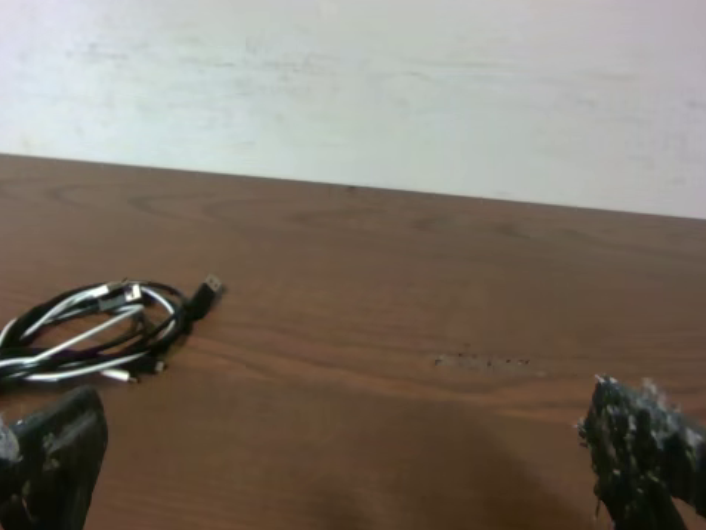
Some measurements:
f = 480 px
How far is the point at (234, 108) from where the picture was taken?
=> I'd estimate 59.2 centimetres.
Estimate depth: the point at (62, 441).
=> I'd estimate 7.8 centimetres.
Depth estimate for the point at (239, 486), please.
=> 26.3 centimetres from the camera.
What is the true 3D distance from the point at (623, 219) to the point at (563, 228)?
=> Best guess: 9.0 centimetres.
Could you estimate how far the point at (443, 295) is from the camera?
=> The point at (443, 295) sits about 42.8 centimetres away.
